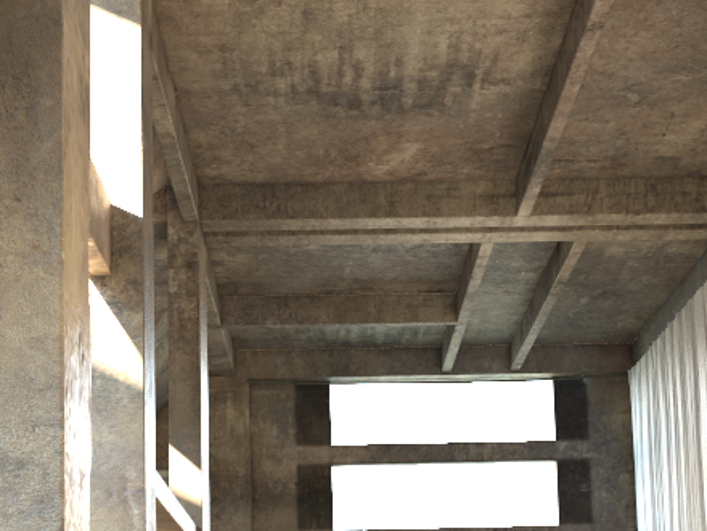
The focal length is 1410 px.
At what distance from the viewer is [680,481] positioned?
24.6m

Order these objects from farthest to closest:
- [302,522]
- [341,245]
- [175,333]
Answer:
[302,522] > [341,245] > [175,333]

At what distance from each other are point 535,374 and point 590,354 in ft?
3.96

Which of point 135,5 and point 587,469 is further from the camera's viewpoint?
point 587,469

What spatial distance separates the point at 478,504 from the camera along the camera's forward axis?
5663cm

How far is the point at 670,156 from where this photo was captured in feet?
66.3

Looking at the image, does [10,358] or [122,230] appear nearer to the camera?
[10,358]

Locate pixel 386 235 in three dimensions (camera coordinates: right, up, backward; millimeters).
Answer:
(489, 411, -21349)

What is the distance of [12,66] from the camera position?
5.77 meters

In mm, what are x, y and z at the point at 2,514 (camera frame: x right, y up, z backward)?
(-1314, -917, -5225)

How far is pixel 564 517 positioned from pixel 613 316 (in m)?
4.35

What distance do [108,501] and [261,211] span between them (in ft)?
29.7

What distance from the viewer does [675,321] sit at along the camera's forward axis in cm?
2534

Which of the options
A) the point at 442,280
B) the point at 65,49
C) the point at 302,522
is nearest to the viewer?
the point at 65,49

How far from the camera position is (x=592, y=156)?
793 inches

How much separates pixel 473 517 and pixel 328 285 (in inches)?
1306

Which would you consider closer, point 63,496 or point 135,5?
point 63,496

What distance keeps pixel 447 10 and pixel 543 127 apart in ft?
8.67

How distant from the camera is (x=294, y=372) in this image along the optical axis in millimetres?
29346

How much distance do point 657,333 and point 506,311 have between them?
297 cm

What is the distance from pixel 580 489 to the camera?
95.1ft

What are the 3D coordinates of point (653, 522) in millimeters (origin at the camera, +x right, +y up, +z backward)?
(5730, -4821, -26510)

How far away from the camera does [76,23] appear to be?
614cm
